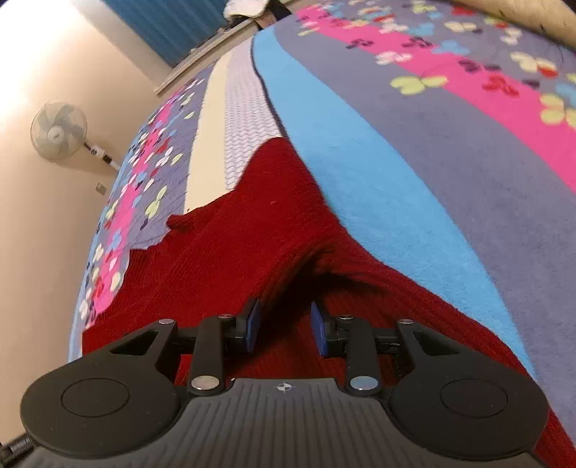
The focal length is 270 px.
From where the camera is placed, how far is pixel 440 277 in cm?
16.4

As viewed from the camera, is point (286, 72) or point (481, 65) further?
point (286, 72)

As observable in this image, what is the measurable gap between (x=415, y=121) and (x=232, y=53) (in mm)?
1079

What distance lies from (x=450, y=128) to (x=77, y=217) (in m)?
1.94

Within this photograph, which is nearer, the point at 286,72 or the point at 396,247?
the point at 396,247

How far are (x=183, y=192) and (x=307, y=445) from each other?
461 millimetres

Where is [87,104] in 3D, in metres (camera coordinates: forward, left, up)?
(1.355, 1.407, 0.979)

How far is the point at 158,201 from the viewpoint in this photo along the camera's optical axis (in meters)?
0.49

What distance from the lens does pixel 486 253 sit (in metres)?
0.15

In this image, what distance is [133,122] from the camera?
1.60 meters

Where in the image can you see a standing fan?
[59,131]

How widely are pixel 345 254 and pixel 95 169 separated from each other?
2143 mm

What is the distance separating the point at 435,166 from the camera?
209mm

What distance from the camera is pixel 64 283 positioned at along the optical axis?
1140mm

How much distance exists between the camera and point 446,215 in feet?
0.60

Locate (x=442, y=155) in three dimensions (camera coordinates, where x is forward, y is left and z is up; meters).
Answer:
(0.210, -0.147, 0.079)

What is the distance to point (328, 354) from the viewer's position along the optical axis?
89mm

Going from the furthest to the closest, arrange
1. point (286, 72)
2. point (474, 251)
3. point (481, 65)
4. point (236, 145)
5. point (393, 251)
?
point (286, 72) > point (236, 145) > point (481, 65) > point (393, 251) > point (474, 251)
